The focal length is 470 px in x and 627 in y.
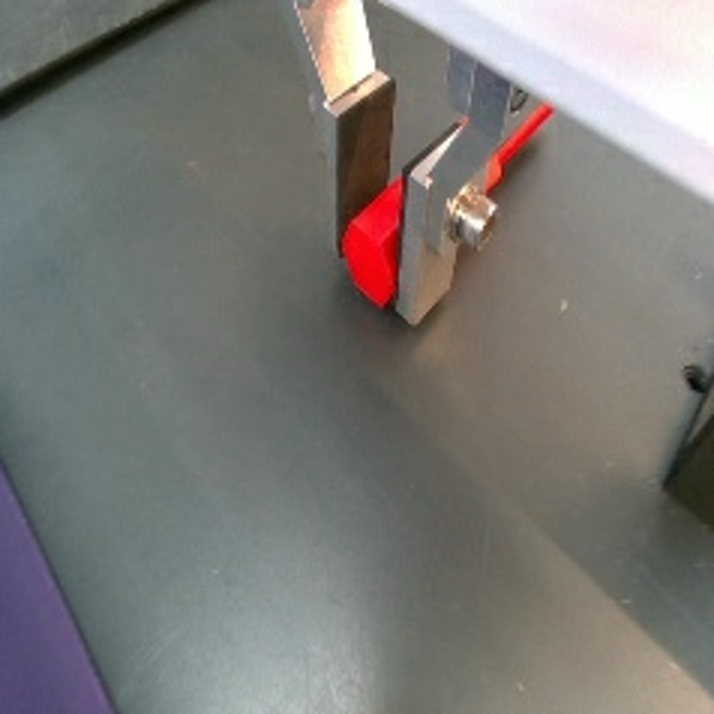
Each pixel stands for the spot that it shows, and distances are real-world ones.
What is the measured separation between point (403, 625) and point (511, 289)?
86 millimetres

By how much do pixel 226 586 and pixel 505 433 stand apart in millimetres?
78

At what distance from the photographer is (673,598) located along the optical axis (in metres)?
0.108

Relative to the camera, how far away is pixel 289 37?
234mm

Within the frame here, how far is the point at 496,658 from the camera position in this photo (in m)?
0.104

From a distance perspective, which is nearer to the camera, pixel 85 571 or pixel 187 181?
pixel 85 571

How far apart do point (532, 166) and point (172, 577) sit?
16.2cm

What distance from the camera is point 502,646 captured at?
10.5 cm

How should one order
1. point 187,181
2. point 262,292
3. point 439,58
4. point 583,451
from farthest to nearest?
1. point 439,58
2. point 187,181
3. point 262,292
4. point 583,451

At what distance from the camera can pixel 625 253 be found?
6.19 inches

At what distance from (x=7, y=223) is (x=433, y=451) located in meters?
0.172

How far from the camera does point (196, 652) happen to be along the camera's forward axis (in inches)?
4.19

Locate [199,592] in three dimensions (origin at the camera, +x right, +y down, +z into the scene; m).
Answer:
(-0.038, 0.042, 0.113)

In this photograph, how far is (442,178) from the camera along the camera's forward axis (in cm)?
11.8

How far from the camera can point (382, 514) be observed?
120 mm

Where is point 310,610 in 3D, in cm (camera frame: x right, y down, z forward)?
(-1.1, 4.4, 11.0)

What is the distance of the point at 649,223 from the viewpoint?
16.4 cm

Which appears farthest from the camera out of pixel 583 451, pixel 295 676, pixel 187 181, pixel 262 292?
pixel 187 181

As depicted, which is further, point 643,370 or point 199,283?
point 199,283

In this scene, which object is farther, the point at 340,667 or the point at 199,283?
the point at 199,283

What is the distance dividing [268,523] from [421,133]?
0.133m

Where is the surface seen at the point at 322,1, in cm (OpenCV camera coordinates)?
(-0.9, -7.1, 12.3)

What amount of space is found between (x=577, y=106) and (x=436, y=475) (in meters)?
0.078
